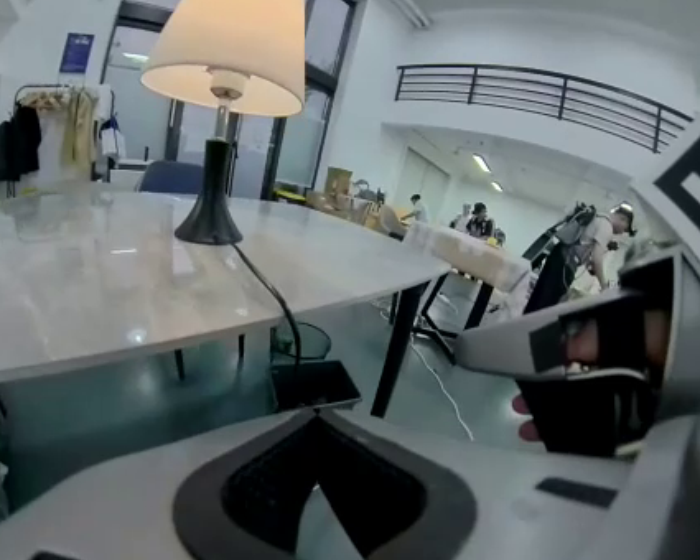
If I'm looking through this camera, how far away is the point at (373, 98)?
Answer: approx. 408.9 cm
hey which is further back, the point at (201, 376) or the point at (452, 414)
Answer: the point at (452, 414)
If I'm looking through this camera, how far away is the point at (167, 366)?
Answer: approx. 86.9 cm
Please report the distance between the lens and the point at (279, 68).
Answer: approx. 21.4 cm
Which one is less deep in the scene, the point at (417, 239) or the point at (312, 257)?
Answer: the point at (312, 257)
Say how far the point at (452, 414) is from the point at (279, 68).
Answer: approx. 141.7 cm
